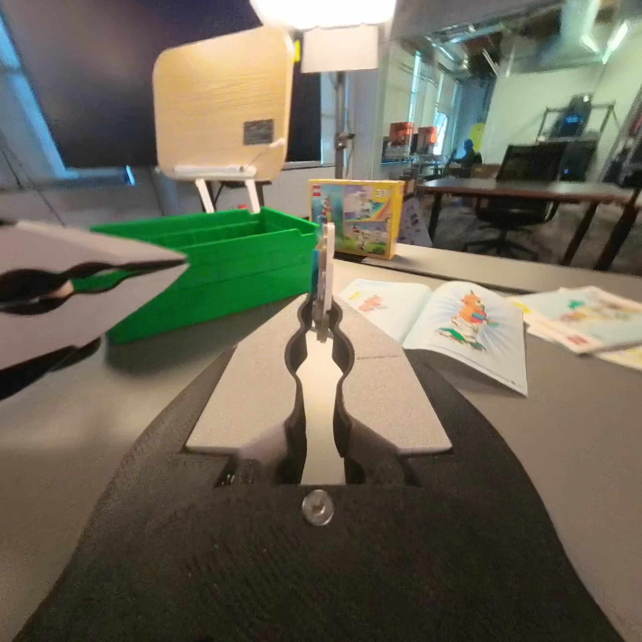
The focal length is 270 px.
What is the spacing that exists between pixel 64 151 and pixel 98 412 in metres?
1.418

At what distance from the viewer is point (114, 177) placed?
2365mm

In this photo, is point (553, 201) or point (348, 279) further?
point (553, 201)

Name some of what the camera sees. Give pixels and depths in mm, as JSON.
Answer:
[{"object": "stand", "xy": [222, 100], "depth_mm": 524}, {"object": "green bin", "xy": [208, 264], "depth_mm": 321}, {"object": "yellow box", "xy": [357, 219], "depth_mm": 544}, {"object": "round grey studded plate", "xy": [326, 274], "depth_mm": 116}]

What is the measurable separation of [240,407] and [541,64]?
7.179 meters

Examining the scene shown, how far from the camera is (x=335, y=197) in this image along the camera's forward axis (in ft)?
1.799

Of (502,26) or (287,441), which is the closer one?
(287,441)

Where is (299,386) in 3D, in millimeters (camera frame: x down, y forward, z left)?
(20, 82, 7)

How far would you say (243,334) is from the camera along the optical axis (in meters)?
0.330

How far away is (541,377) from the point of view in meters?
0.255

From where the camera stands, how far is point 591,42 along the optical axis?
3.997 meters

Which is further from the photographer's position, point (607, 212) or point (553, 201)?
point (607, 212)

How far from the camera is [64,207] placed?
216.3 centimetres

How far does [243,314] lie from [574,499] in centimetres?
35.6

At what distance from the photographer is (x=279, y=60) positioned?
46.4 centimetres

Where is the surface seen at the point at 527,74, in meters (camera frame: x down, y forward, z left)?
(-4.188, 4.574, -3.501)

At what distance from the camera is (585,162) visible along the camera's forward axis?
4.430 meters

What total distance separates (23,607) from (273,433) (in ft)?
0.613
